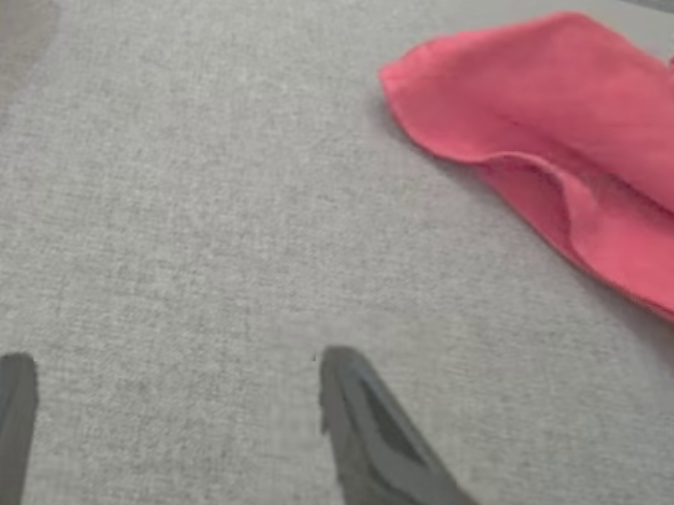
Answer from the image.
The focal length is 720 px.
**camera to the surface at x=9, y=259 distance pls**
162mm

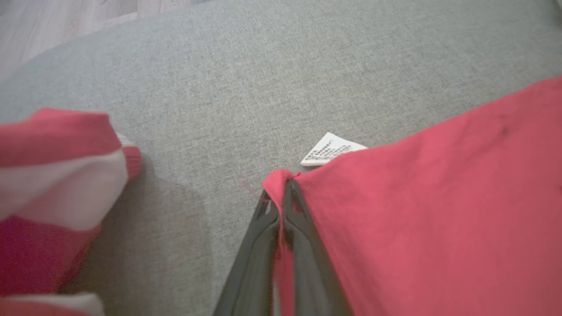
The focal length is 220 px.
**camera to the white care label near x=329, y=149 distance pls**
114mm

